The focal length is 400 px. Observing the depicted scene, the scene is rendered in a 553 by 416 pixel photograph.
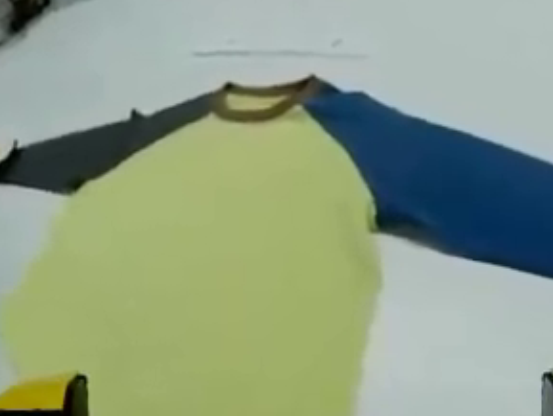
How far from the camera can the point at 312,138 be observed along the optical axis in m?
0.40

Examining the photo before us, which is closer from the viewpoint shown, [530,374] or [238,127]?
[530,374]

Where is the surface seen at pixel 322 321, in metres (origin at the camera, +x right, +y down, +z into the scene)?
(0.030, 0.077, 0.267)

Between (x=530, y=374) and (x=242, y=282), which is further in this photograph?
(x=242, y=282)

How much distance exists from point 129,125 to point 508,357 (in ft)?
1.70

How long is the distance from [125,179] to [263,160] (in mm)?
168

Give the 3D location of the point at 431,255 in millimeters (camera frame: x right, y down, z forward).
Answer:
(111, 35, 276)

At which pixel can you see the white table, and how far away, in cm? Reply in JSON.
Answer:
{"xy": [473, 27], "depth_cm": 48.4}

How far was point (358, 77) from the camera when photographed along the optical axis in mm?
458

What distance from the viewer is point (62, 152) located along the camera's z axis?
21.45 inches

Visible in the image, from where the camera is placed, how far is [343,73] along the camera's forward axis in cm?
47.1

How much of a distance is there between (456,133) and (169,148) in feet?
1.02

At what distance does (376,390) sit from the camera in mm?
224

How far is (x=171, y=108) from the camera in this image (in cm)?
52.6

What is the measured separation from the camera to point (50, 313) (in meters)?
0.34

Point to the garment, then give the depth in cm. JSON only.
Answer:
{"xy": [226, 296], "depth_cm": 30.1}

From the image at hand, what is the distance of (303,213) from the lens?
336 mm

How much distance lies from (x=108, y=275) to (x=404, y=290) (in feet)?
0.85

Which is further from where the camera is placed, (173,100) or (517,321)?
(173,100)
